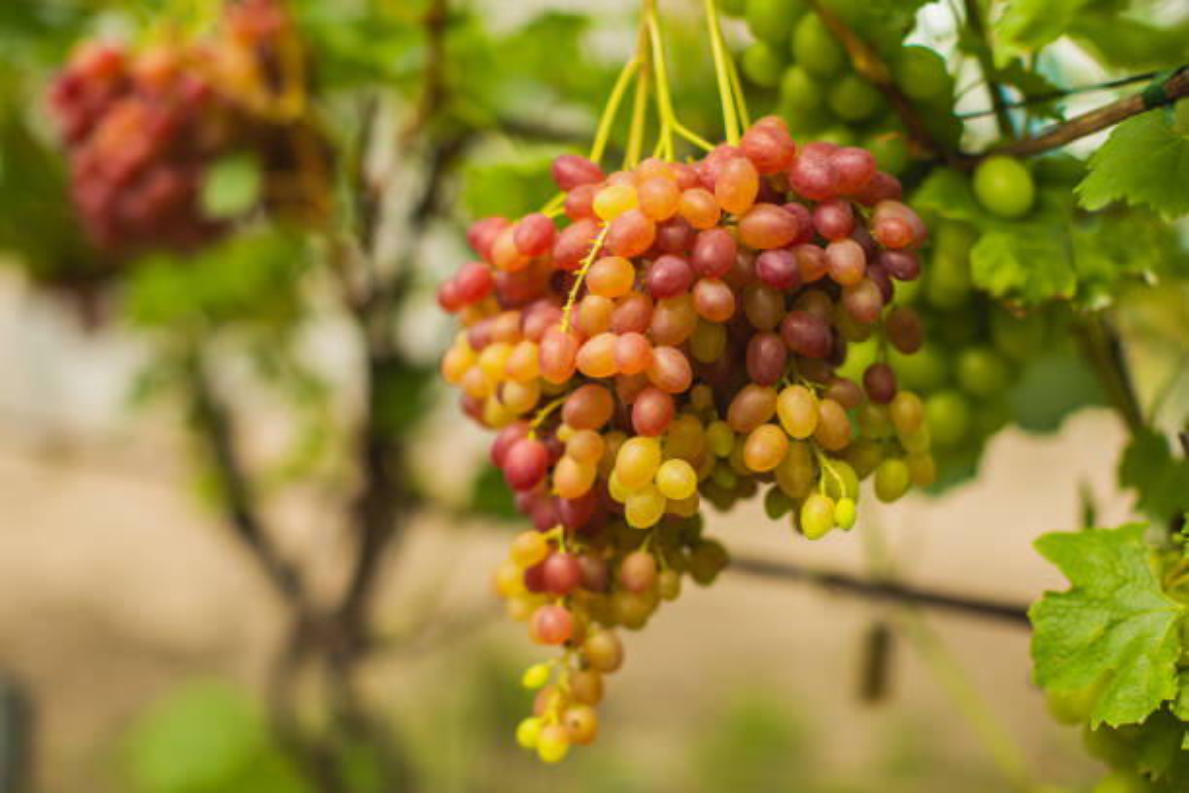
The green grape leaf seen at (x=1108, y=624) — how wide is it in reality?
A) 15 centimeters
B) 8 centimeters
C) 27 centimeters
D) 50 centimeters
Answer: B) 8 centimeters
Check the length of the grape stem seen at (x=581, y=276).
A) 3 centimeters
B) 5 centimeters
C) 2 centimeters
Answer: B) 5 centimeters
i need the depth for the green grape leaf seen at (x=1108, y=624)
A) 24 centimeters
B) 11 centimeters
C) 52 centimeters
Answer: C) 52 centimeters
What distance is the grape stem seen at (x=581, y=276) from the camera at?
A) 27 centimeters
B) 183 centimeters
C) 51 centimeters
D) 96 centimeters
Answer: C) 51 centimeters
